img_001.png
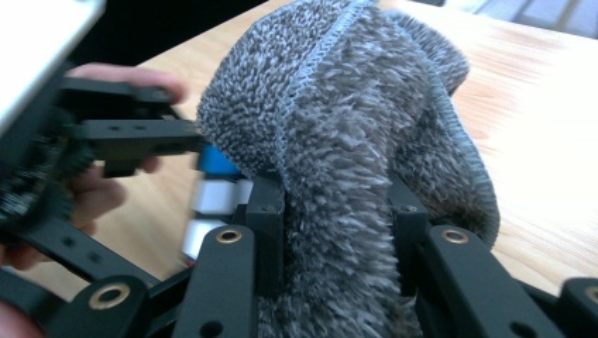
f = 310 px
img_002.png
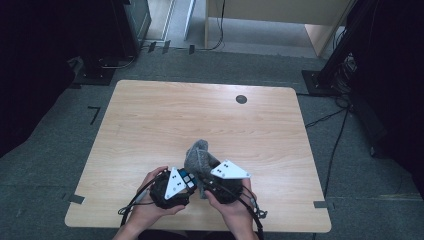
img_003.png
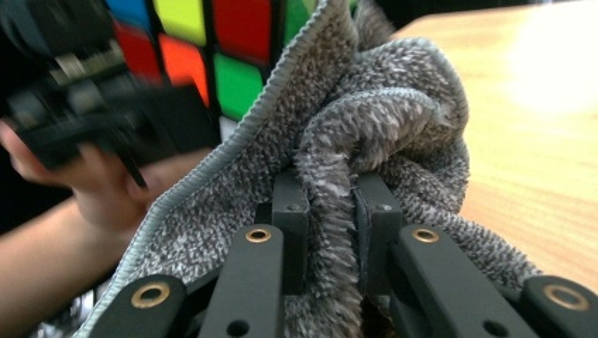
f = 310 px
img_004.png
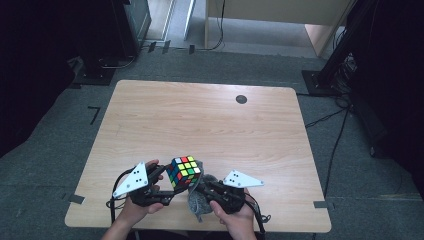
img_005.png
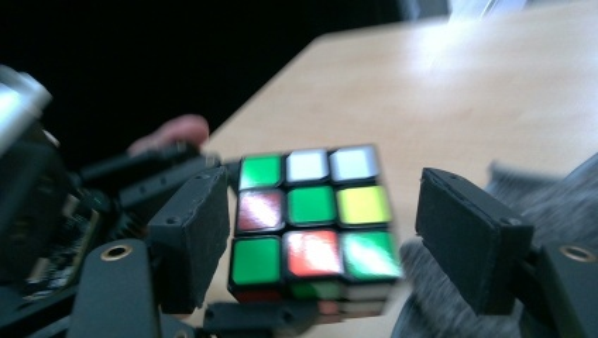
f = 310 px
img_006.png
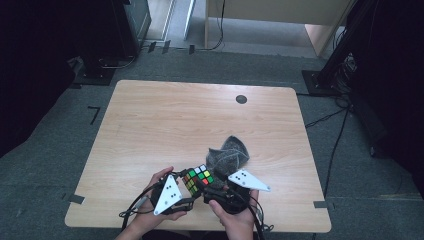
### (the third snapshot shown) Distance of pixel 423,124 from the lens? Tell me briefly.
Depth: 9.3 centimeters.

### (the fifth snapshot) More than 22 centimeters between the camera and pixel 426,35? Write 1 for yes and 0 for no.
1

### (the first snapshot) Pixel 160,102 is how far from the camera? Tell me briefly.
It's roughly 14.8 centimeters from the lens.

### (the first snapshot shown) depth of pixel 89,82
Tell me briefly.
The depth is 13.3 centimeters.

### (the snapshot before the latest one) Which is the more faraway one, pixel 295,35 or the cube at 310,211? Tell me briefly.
I think pixel 295,35.

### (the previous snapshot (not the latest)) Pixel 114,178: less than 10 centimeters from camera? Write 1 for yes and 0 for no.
0

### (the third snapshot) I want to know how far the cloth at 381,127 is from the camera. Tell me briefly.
8.8 centimeters.

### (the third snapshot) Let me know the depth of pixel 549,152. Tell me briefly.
About 23.9 centimeters.

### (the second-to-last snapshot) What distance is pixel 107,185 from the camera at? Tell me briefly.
Maybe 15.4 centimeters.

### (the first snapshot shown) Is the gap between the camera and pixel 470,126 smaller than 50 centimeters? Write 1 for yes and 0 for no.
1

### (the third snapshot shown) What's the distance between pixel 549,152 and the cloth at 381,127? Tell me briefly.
roughly 23.0 centimeters

